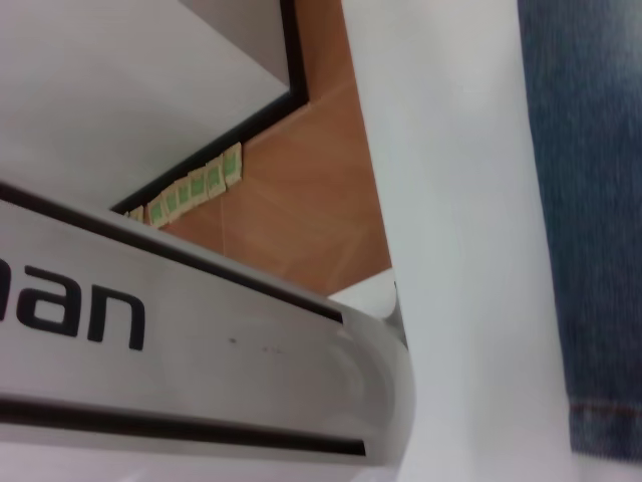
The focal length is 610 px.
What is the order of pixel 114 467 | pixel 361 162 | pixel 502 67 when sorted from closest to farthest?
pixel 502 67
pixel 114 467
pixel 361 162

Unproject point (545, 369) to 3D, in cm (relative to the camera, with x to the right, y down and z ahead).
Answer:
(8.8, 5.1, 24.8)

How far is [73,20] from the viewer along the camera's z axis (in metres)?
1.170

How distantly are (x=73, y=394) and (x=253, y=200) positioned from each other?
3.555 feet

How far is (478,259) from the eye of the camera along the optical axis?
0.265 meters

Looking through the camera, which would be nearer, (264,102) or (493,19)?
(493,19)

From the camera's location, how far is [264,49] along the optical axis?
1.380 metres

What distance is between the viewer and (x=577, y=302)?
0.255 meters

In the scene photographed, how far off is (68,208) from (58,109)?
3.444 ft

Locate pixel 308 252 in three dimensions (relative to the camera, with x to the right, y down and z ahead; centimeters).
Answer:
(-3.9, 2.0, 128.9)

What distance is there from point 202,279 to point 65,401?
166mm

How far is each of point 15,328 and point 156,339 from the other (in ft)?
0.342

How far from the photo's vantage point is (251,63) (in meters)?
1.337

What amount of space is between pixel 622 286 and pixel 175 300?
0.333 m

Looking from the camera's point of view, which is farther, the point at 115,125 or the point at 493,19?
the point at 115,125

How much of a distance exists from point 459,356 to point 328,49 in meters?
1.304

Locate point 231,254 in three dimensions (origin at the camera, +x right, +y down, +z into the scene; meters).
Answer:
(-0.227, 0.027, 1.438)

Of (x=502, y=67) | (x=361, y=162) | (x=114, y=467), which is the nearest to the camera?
(x=502, y=67)

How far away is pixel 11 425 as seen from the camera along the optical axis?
35.0cm

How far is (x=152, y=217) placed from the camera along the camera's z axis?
1666 millimetres

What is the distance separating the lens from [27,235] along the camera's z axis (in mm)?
400

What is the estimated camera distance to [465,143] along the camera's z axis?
0.928 feet

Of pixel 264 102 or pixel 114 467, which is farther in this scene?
pixel 264 102
